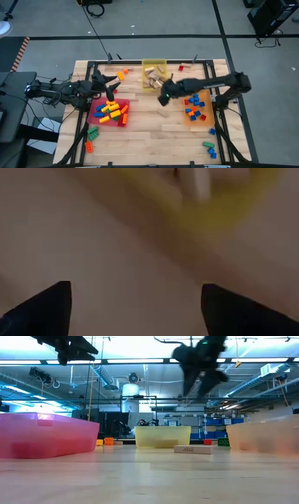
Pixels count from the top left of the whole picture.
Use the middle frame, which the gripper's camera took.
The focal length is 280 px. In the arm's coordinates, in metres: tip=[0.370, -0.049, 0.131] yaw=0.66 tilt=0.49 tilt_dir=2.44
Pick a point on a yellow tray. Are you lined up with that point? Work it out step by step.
Yellow tray: at (214, 217)
Spot straight below the gripper: (143, 284)
Offset right in the picture ≈ 0.064 m
Offset up in the picture ≈ 0.060 m
Picture right, in the arm's axes = (cos(yaw), sin(yaw)) = (cos(0.66), sin(0.66)) = (0.790, 0.613)
Picture up, in the arm's axes = (-sin(yaw), cos(yaw)) = (-0.613, 0.790)
Move = offset right × picture right + offset up × picture up = 0.064 × (0.790, 0.613) + 0.060 × (-0.613, 0.790) = (0.014, 0.087) m
Target = tip + move = (0.370, -0.049) + (0.014, 0.087) = (0.384, 0.038) m
Length of the move = √(0.014² + 0.087²) = 0.088 m
Lined up (within 0.02 m)? 0.088 ≥ 0.02, so no
